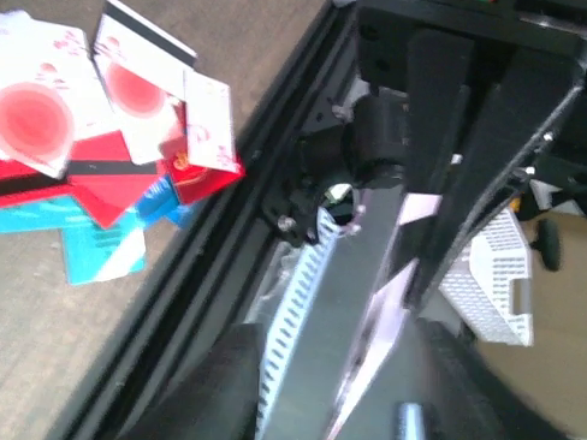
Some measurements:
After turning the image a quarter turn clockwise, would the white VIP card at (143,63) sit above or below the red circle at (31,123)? below
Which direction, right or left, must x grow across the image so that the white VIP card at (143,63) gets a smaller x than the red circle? left
